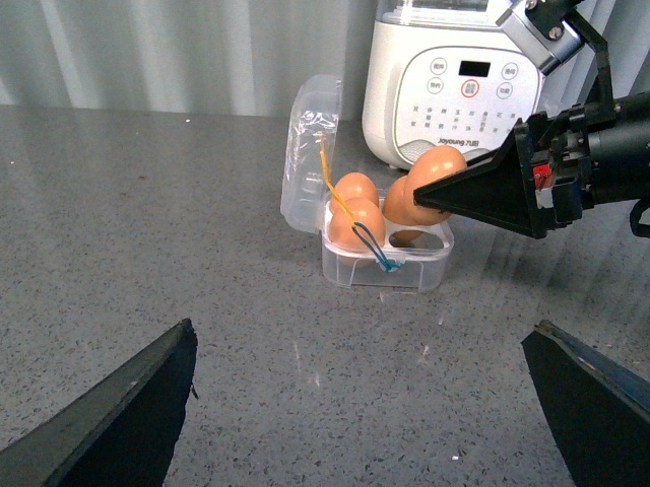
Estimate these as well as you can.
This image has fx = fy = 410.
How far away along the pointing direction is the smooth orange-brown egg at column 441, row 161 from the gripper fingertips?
Approximately 19.5 cm.
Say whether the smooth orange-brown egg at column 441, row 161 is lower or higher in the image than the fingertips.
The smooth orange-brown egg at column 441, row 161 is higher in the image.
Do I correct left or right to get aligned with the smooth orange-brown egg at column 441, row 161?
From what I can see, right.
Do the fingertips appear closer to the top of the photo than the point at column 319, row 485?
Yes.
